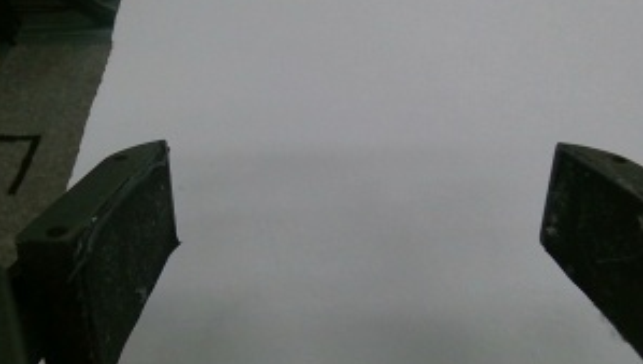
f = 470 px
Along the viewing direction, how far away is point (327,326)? 0.136 m.
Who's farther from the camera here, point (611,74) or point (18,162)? Point (18,162).
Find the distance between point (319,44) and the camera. 0.211 m.
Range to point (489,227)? 0.156 m.
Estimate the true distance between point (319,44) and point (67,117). 1.181 m.
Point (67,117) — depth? 1.187 m.
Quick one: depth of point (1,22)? 1.275 m.
